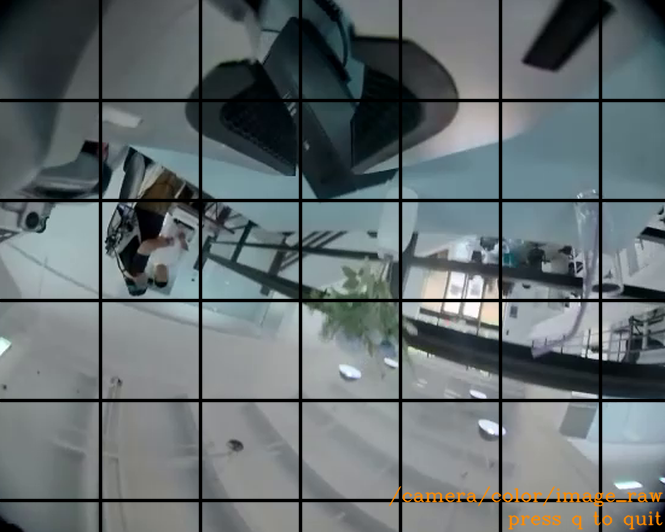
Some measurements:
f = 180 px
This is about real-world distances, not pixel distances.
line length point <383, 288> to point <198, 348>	361.0 cm.
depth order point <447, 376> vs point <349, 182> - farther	Point <447, 376>.
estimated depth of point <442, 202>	30.5 cm.
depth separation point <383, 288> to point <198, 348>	226.1 cm.
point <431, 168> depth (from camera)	24.5 cm.
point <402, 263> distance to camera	52.5 cm.
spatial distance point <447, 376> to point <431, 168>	698.0 cm.
